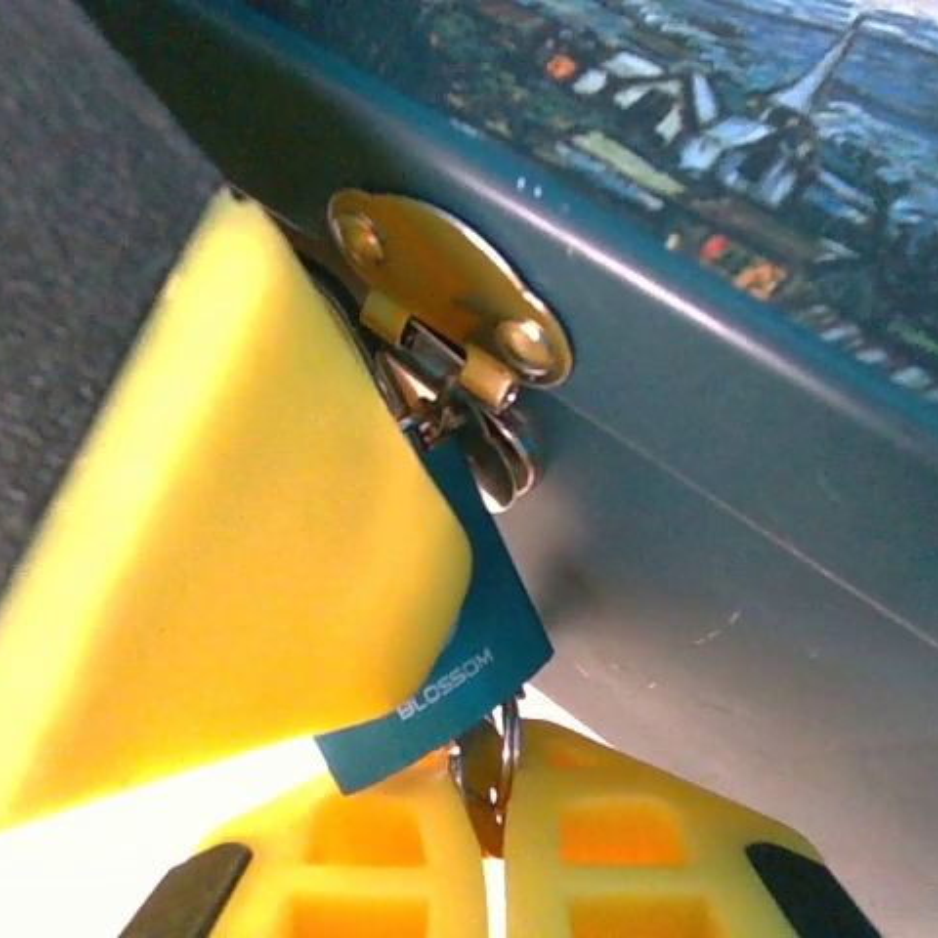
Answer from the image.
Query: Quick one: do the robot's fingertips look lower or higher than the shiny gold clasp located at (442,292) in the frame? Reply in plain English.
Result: The robot's fingertips are lower in the frame.
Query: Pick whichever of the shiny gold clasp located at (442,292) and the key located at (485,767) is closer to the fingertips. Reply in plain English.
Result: Looks like the key.
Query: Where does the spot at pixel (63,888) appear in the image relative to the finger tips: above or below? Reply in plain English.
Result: The spot at pixel (63,888) appears below the finger tips in the image.
